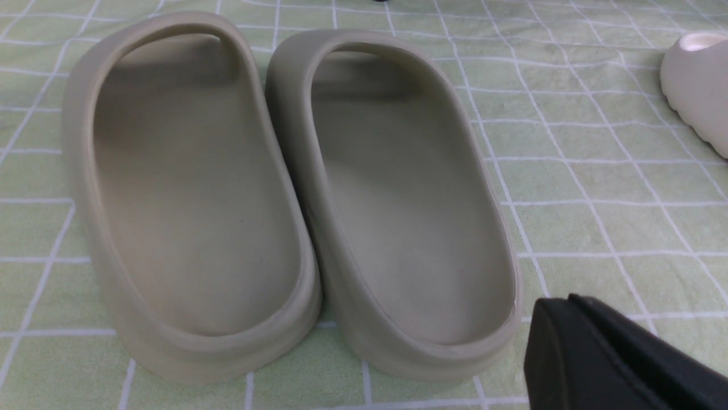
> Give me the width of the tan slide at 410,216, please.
9.3 cm
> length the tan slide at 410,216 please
17.2 cm
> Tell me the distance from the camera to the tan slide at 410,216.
26.1 cm
